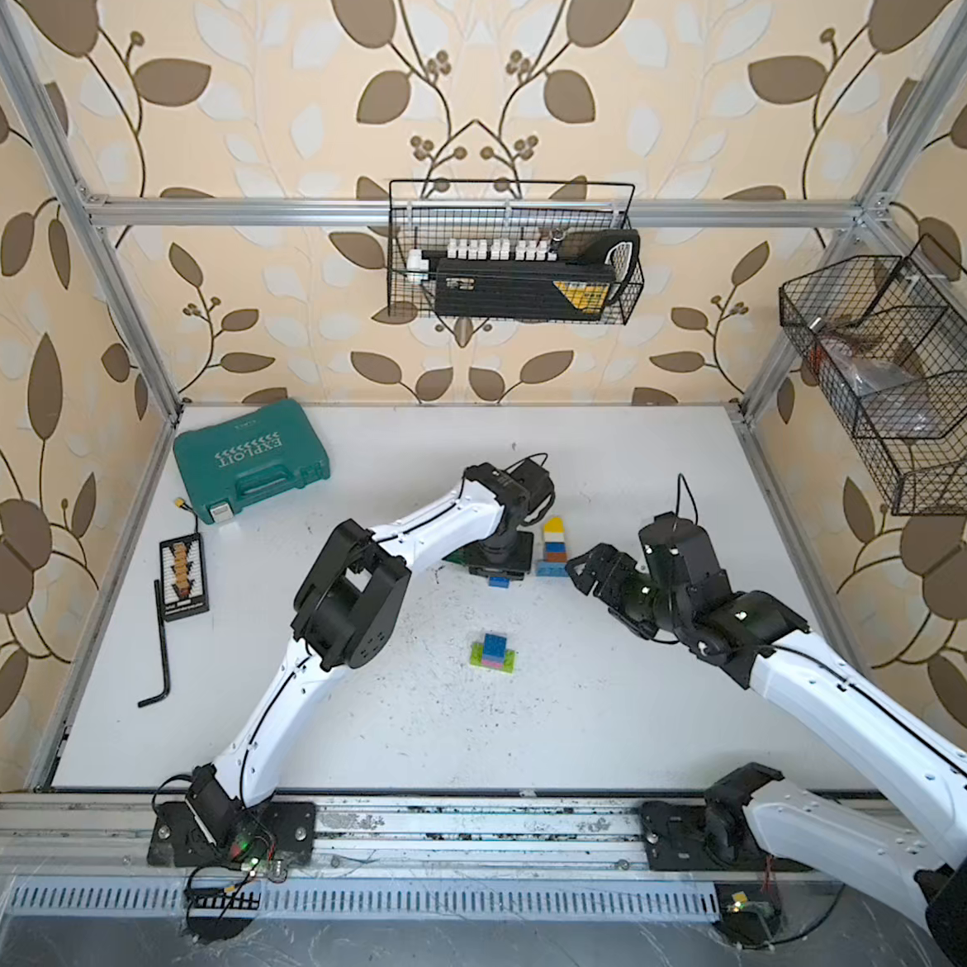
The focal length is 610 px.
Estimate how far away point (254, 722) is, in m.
0.640
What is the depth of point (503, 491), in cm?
73.5
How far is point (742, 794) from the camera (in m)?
0.646
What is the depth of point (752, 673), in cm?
55.0
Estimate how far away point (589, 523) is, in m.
1.065
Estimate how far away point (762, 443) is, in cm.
123.3
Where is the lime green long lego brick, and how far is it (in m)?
(509, 665), 0.894 m
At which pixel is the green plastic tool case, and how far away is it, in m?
(234, 466), 1.073 m
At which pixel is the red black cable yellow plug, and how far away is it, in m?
(196, 530), 1.036 m
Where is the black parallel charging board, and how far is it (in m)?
(187, 577), 0.970 m
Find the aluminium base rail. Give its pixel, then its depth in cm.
(485, 856), 74.4 cm
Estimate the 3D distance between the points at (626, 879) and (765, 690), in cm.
35.5
